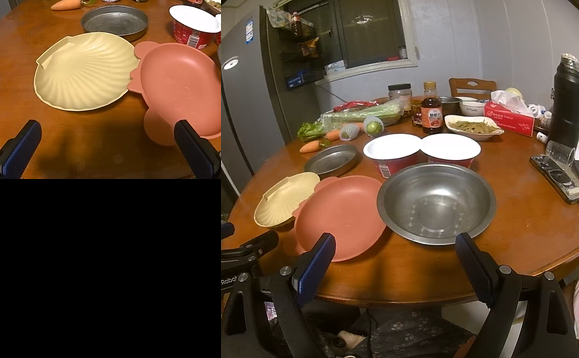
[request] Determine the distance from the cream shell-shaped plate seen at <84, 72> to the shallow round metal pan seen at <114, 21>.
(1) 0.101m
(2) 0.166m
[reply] 2
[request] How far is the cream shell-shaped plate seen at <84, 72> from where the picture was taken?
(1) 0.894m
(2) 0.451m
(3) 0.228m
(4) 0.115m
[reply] 3
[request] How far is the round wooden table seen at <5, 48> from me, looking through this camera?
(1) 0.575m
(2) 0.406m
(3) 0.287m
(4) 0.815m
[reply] 3
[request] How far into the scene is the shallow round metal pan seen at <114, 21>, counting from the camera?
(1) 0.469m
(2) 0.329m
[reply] 2
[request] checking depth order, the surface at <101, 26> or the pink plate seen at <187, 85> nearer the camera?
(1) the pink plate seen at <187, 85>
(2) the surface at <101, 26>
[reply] 1
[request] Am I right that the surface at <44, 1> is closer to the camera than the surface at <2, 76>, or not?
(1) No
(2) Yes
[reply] 1
